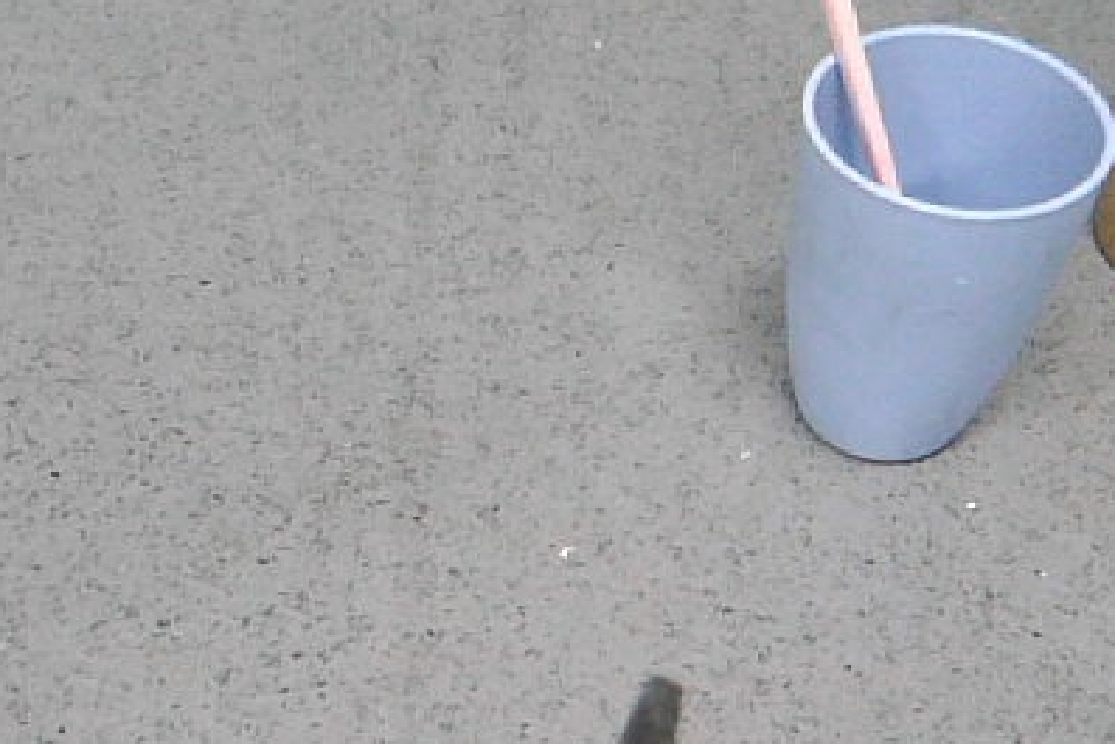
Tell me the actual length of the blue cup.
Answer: 12 centimetres
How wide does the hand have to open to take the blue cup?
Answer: 7 centimetres
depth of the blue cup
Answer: 34 centimetres
